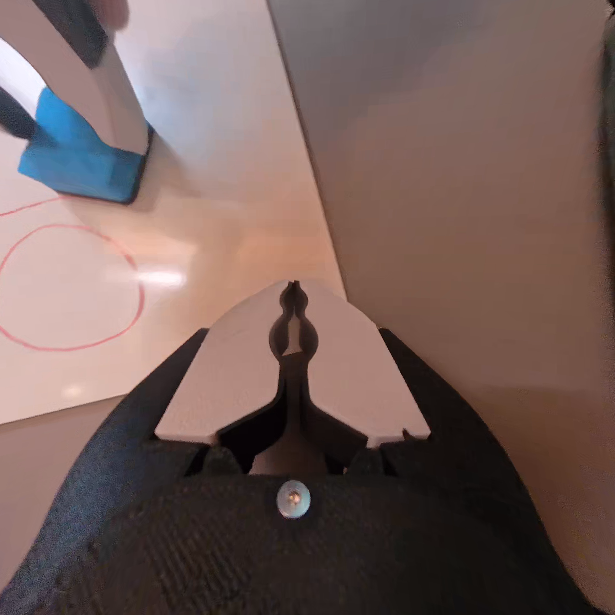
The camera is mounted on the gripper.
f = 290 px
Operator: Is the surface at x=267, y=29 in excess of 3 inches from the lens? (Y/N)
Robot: Y
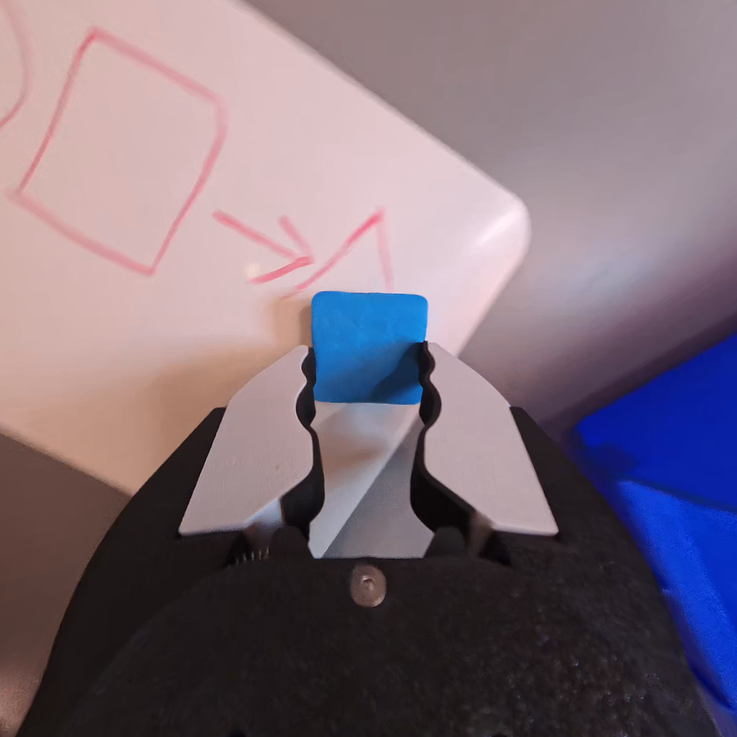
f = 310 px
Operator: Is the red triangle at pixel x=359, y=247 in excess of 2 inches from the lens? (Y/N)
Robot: Y
